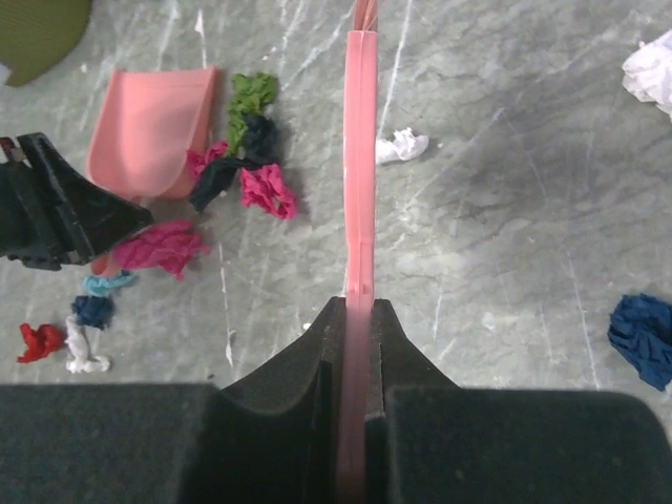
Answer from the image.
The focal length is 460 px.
depth reading for the spot at pixel (477,416)	3 cm
est. distance the spot at pixel (464,84) to the spot at pixel (132,185)	34 cm
distance from camera to the spot at pixel (293,181)	37 cm
sensor-to-spot at pixel (189,264) distance	43 cm
the spot at pixel (132,185) observed depth	47 cm
camera range to the spot at pixel (266,193)	35 cm
